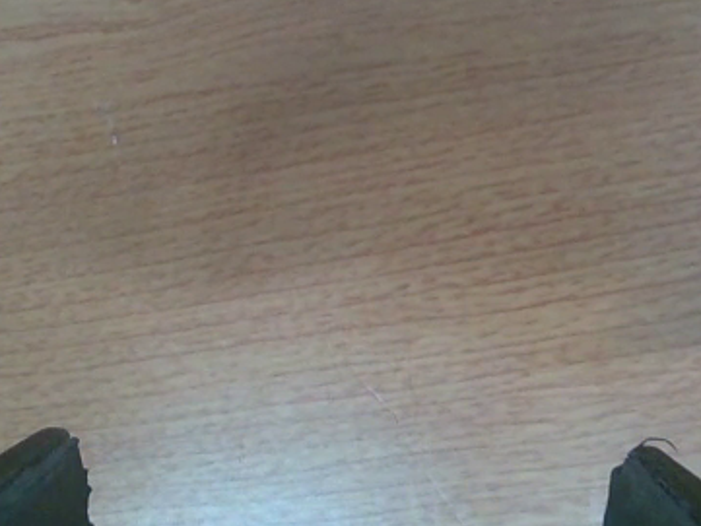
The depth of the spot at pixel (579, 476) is 12.1 centimetres.
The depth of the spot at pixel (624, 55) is 10.6 centimetres.
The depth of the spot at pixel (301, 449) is 12.5 centimetres.
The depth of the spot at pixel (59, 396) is 12.8 centimetres.
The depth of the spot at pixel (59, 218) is 12.1 centimetres.
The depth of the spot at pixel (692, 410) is 11.7 centimetres.
